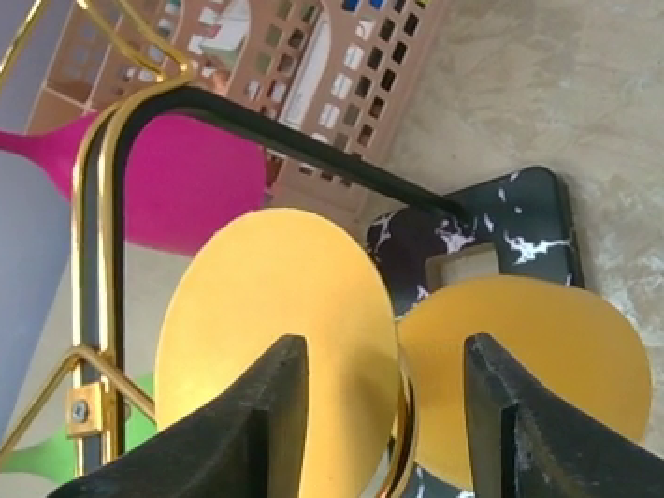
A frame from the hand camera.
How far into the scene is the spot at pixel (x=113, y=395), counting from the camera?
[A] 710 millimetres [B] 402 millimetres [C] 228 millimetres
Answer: [C]
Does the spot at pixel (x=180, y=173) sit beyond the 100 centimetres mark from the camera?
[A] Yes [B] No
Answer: [B]
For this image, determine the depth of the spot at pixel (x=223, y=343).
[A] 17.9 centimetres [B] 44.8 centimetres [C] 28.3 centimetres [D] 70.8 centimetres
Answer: [A]
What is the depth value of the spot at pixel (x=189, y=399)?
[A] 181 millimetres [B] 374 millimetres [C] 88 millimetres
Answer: [A]
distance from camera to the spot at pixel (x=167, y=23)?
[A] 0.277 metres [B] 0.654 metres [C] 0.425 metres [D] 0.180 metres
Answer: [B]
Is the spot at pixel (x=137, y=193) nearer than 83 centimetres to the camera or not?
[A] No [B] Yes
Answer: [B]
